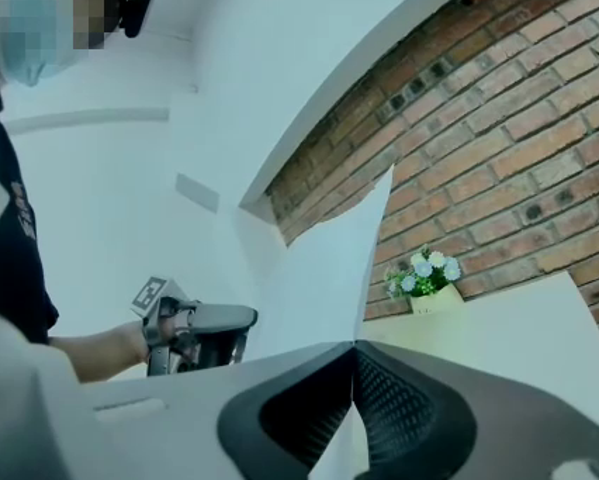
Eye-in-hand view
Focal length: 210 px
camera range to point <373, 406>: 7.9 cm
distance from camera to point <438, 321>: 40.2 cm
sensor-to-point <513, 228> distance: 30.8 cm
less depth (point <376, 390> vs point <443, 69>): point <376, 390>
